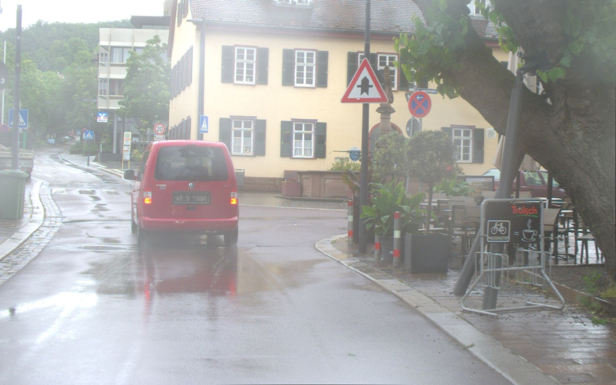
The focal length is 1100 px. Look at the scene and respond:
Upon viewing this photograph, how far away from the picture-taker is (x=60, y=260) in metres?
16.0

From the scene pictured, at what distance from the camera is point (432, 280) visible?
47.1 ft

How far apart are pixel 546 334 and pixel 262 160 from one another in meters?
37.7

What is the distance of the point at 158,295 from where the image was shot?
18.2 metres

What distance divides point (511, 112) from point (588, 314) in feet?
7.31

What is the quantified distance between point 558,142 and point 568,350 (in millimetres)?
2960

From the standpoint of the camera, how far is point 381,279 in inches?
551

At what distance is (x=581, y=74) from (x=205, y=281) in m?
9.09

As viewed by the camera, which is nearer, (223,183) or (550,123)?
(550,123)

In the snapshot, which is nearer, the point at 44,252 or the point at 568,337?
the point at 568,337

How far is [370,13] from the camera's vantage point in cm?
4891

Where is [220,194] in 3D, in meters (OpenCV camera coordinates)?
(-1.41, 0.10, 18.23)

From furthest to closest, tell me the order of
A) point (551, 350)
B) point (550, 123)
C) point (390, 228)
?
point (390, 228), point (550, 123), point (551, 350)

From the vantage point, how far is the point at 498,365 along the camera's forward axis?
27.4 ft

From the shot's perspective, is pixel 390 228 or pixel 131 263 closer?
pixel 390 228

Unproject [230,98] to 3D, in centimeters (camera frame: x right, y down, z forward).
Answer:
(-320, -381, 4694)

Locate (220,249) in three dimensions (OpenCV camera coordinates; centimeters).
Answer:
(-143, 100, 1833)

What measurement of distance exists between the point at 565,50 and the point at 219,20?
36917 millimetres

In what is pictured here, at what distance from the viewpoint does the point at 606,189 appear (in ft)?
36.6

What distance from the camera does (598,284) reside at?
11807 mm

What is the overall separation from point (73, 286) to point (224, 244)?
6197 millimetres

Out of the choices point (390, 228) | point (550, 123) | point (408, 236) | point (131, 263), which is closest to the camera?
point (550, 123)

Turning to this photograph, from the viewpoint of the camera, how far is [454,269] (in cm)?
1468
